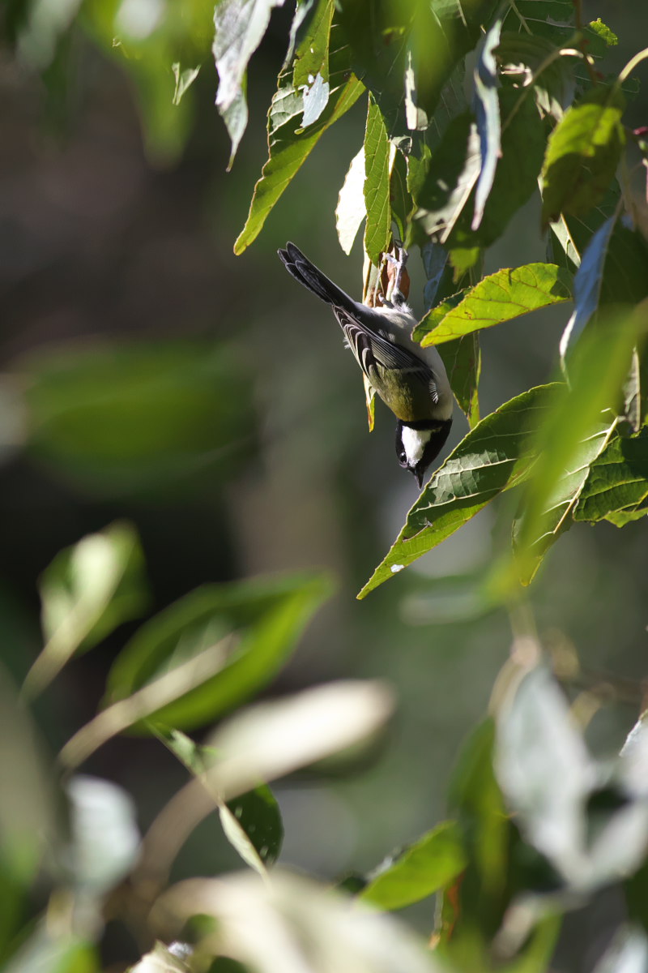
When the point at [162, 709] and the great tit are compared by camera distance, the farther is the great tit.
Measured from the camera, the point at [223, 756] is 0.421 meters away.
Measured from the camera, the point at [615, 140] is 0.416 meters away.
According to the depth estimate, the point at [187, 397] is 0.351 meters from the camera.
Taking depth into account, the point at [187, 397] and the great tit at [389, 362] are 0.352 meters apart.
